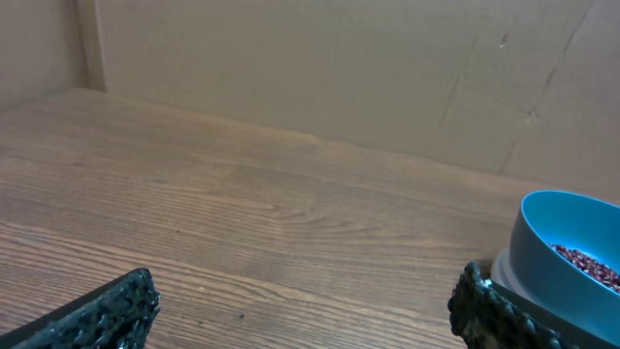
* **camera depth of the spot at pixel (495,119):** 57.3 centimetres.
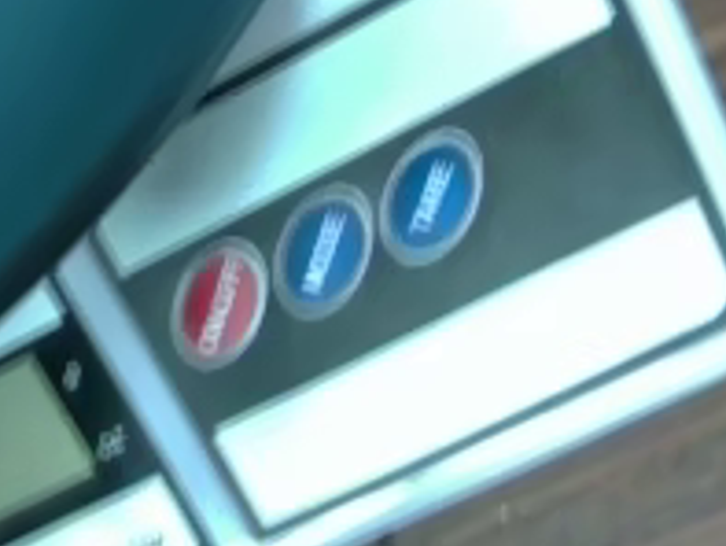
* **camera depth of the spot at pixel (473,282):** 15.3 centimetres.
